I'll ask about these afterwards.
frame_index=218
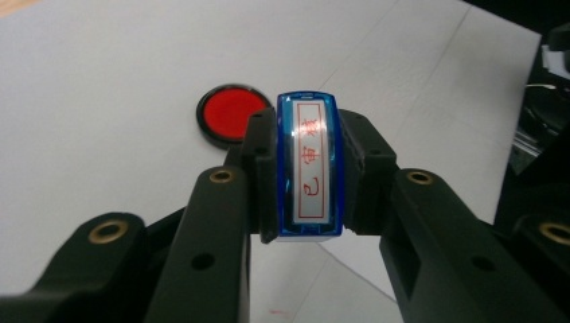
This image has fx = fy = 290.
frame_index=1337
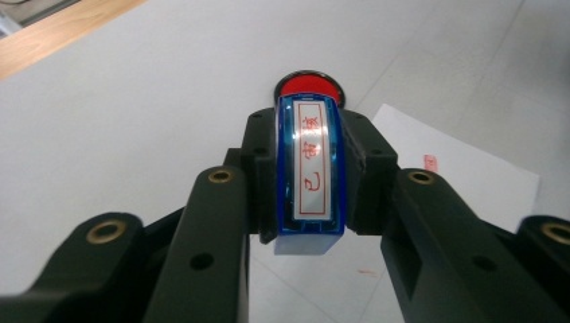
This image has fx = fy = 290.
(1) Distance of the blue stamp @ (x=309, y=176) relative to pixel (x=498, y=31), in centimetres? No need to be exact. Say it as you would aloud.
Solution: forty-two centimetres
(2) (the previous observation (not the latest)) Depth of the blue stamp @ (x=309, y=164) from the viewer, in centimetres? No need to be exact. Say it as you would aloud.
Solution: nine centimetres
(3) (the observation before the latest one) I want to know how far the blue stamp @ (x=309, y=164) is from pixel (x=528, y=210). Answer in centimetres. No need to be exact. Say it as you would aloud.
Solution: twenty-nine centimetres
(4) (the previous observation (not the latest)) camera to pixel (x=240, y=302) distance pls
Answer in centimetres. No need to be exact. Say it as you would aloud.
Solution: five centimetres
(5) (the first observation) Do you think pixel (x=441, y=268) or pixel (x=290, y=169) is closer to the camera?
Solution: pixel (x=441, y=268)
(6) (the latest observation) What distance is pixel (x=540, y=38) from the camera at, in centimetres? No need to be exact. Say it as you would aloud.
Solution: thirty-six centimetres
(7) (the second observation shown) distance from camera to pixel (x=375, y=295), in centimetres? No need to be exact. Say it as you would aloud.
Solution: twenty centimetres
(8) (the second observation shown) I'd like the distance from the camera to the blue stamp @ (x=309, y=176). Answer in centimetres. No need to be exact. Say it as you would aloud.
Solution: nine centimetres
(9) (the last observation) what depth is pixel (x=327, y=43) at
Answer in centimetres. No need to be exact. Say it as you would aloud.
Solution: thirty-four centimetres
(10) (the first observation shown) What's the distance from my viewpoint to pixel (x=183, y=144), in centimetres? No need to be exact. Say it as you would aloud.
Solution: twenty-five centimetres
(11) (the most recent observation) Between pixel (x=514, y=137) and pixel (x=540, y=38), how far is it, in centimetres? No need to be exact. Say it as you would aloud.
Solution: eighteen centimetres
